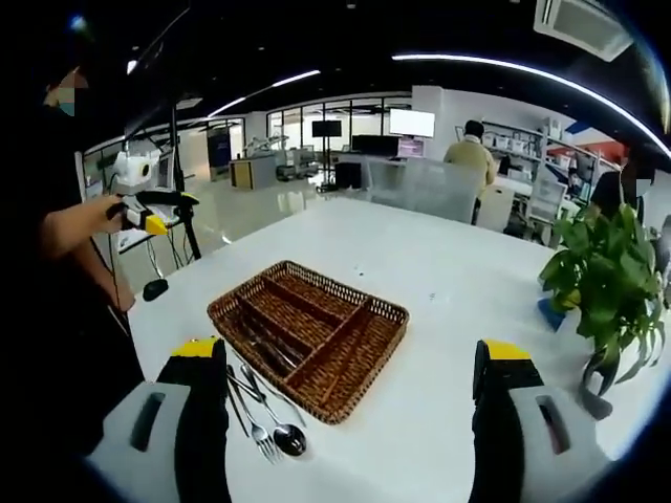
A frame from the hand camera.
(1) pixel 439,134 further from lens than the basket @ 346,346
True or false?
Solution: True.
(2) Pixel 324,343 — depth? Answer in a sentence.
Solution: Seen from the camera, pixel 324,343 lies at a depth of 0.34 metres.
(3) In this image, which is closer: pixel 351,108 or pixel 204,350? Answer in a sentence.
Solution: For pixel 351,108 versus pixel 204,350, closer to the camera is pixel 204,350.
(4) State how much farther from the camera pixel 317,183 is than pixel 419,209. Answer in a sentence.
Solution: Pixel 317,183 sits deeper in the scene than pixel 419,209, by 4.18 metres.
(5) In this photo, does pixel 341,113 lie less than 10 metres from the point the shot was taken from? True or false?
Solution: True.
